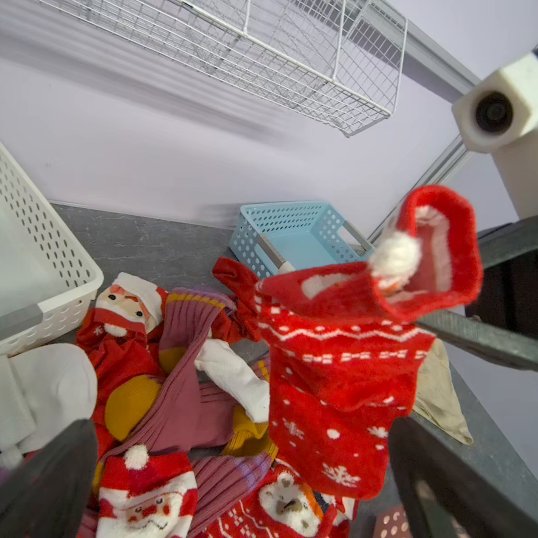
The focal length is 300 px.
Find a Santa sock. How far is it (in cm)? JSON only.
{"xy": [149, 496], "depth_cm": 24.4}
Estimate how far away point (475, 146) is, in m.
0.15
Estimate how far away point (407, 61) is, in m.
0.51
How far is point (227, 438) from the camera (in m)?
0.32
